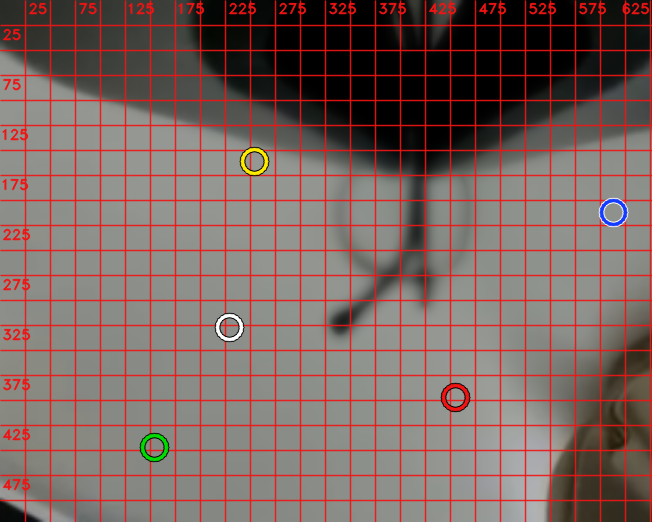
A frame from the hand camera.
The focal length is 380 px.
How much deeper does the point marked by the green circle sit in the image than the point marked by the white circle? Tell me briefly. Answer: About 2.1 inches further away.
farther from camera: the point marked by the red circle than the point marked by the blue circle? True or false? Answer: True
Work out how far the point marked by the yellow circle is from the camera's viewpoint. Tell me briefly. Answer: 5.8 inches.
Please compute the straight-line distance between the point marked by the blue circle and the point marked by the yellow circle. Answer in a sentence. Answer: The distance is about 5.5 inches.
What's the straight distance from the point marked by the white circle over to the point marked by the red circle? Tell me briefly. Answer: approx 4.6 inches
